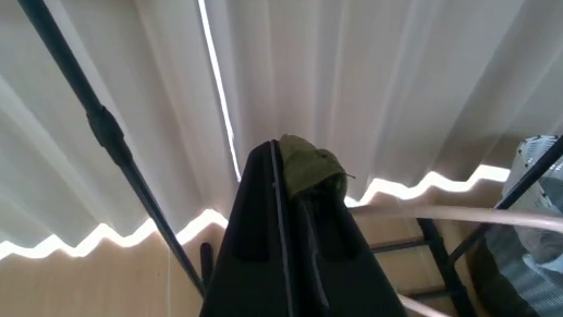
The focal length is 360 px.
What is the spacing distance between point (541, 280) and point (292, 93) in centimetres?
70.4

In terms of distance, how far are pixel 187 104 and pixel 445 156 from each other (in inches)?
31.30

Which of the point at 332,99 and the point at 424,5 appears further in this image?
the point at 332,99

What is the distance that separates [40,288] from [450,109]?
4.397ft

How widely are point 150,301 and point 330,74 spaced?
0.851 m

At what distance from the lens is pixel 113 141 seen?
44.5cm

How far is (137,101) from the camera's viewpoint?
75.7 cm

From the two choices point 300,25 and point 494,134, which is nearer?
point 300,25

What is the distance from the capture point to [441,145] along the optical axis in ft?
3.499

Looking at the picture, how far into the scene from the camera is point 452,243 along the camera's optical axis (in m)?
1.154

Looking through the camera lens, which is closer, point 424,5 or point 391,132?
point 424,5

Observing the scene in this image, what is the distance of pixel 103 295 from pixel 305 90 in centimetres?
88.7

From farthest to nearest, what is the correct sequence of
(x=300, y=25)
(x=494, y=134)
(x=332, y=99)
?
(x=494, y=134) > (x=332, y=99) > (x=300, y=25)

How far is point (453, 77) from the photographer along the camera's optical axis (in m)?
0.866

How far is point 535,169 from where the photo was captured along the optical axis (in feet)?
2.346

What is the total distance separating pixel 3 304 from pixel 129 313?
16.68 inches

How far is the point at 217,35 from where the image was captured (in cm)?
65.9

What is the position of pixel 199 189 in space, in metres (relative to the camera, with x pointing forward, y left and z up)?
(1.093, 0.259, -0.096)

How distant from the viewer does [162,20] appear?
63.3cm

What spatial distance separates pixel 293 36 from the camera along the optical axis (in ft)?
2.309

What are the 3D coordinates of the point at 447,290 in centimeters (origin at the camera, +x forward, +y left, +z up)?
(107.1, -48.6, -39.1)

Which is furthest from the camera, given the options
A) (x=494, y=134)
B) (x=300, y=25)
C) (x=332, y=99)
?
(x=494, y=134)

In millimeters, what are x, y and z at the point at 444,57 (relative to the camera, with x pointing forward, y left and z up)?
(819, -359, 224)
